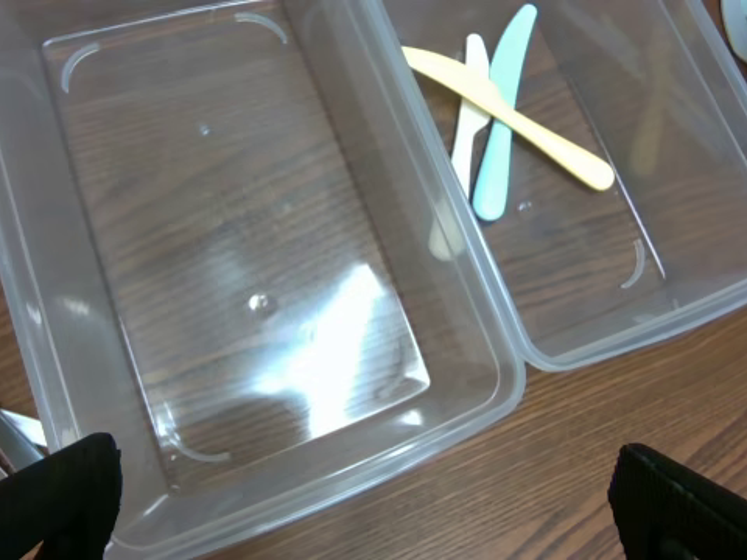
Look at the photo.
If the robot grabbed at the view's centre and missed the light blue knife @ column 514, row 44, which way should the next attempt move, left or right?
=> right
To separate the yellow knife @ column 441, row 69 from the gripper, is it good advice to move the yellow knife @ column 441, row 69 toward the camera image's right?
=> yes
